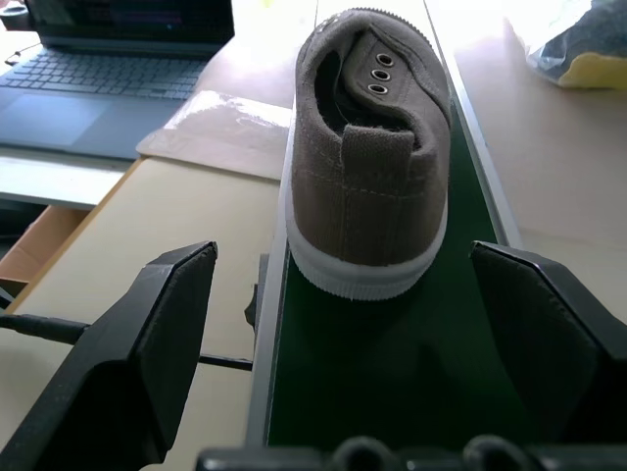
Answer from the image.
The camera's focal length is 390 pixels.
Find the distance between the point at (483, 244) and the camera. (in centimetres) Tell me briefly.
The z-distance from the camera to the point at (483, 244) is 10.2 centimetres.
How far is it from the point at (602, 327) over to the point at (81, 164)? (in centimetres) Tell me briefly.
The estimated distance from the point at (81, 164) to the point at (602, 327) is 42.4 centimetres.
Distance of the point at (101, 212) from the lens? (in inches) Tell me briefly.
In this image, the depth of the point at (101, 212) is roughly 8.9 inches.
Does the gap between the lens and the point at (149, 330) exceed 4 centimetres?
yes
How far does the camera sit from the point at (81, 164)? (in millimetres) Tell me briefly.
The estimated depth of the point at (81, 164) from the camera is 375 millimetres.
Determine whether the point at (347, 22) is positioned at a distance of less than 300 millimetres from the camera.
yes
